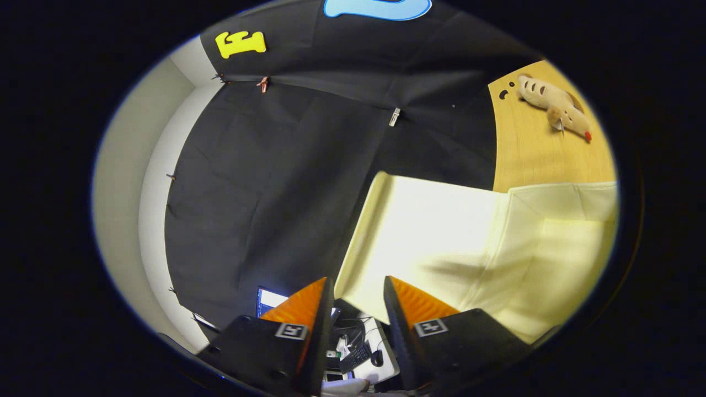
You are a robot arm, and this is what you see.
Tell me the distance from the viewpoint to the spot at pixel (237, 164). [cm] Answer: 72.7 cm
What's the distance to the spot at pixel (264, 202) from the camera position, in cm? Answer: 72.7 cm
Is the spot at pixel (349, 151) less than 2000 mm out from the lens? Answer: yes
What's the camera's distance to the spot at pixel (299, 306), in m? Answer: 0.094 m
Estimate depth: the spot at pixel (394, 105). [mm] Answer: 739 mm
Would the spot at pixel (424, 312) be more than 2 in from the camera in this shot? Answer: yes
